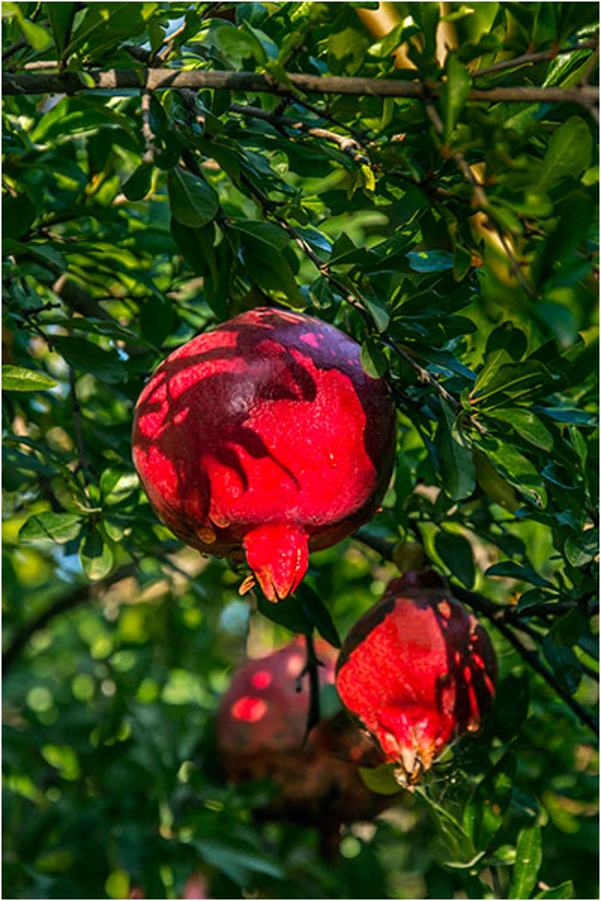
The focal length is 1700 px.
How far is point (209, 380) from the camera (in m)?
0.624
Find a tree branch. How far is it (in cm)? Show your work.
Location: (302, 128)
Edges: (232, 104), (368, 158)
Size in the image = sqrt((368 - 232)**2 + (158 - 104)**2) = 146 px
Physical size ~ 5.2 cm
Depth = focal length * physical size / size in the image = 1700 * 5.2 / 146 = 60.5 cm
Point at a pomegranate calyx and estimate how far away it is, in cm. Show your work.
Location: (277, 557)
Edges: (274, 523), (281, 599)
Size in the image = sqrt((281 - 274)**2 + (599 - 523)**2) = 76 px
Physical size ~ 2.9 cm
Depth = focal length * physical size / size in the image = 1700 * 2.9 / 76 = 64.9 cm
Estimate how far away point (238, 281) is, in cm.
72.1
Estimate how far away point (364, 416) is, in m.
0.635
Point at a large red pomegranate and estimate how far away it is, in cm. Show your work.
Location: (265, 443)
Edges: (265, 593), (280, 311)
Size in the image = sqrt((280 - 265)**2 + (593 - 311)**2) = 282 px
Physical size ~ 10.5 cm
Depth = focal length * physical size / size in the image = 1700 * 10.5 / 282 = 63.3 cm
